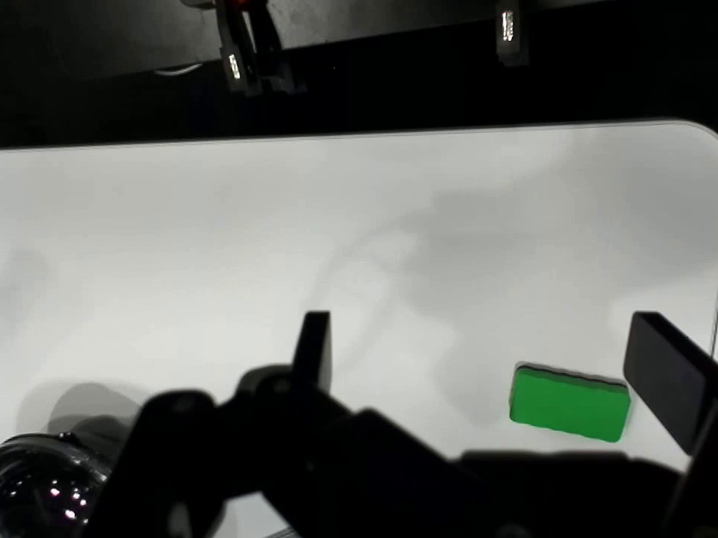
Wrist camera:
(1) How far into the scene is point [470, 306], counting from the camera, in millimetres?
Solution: 526 mm
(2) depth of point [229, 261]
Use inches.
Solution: 22.8 in
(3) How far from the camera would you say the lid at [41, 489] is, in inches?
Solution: 25.6 in
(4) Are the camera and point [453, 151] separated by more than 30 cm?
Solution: yep
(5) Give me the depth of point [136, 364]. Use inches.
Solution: 26.0 in
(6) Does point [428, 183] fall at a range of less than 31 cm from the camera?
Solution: nope
